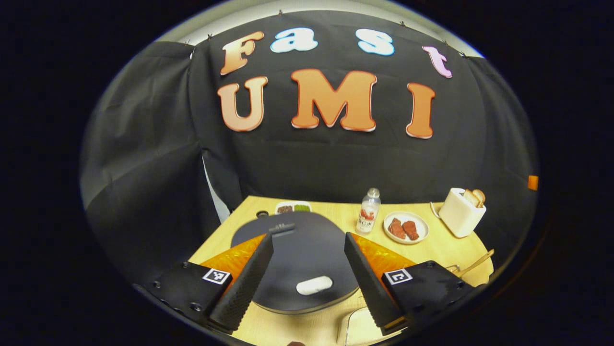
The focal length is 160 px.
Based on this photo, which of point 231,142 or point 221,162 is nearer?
point 231,142

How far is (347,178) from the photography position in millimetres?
701

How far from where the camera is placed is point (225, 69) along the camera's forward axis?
21.40 inches

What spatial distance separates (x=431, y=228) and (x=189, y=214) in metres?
1.265

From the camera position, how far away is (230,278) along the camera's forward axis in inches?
2.50

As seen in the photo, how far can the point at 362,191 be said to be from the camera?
0.717 meters

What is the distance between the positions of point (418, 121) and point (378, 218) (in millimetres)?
530

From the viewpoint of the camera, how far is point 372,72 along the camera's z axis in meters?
0.464

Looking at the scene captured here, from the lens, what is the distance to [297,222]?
29.8 centimetres

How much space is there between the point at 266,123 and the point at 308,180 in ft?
1.231

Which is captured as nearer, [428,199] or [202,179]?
[428,199]

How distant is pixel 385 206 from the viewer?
0.684 m

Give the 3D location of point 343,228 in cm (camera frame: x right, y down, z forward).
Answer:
(14.5, 23.8, 56.6)

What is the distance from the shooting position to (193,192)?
0.735 m

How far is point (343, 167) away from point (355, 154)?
8.9 cm

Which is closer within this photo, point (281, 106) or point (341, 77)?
point (341, 77)

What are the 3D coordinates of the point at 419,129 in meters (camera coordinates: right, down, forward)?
(0.507, -0.236, 0.531)
